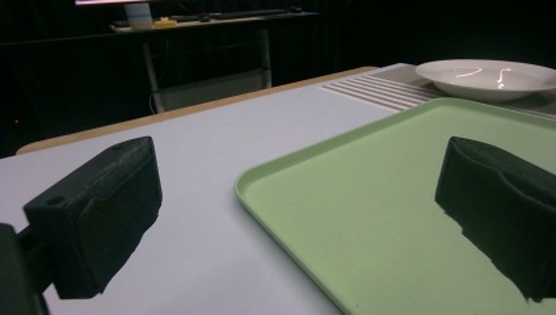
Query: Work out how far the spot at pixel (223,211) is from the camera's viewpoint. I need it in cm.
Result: The spot at pixel (223,211) sits about 25.5 cm away.
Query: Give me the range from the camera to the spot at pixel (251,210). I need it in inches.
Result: Looks like 9.4 in.
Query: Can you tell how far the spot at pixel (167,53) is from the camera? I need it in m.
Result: Its depth is about 1.716 m.
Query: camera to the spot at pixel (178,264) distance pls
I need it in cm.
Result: It's roughly 20.6 cm from the lens.
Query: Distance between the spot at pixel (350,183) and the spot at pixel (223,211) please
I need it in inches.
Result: Best guess: 4.9 in.
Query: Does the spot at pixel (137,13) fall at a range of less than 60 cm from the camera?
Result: no
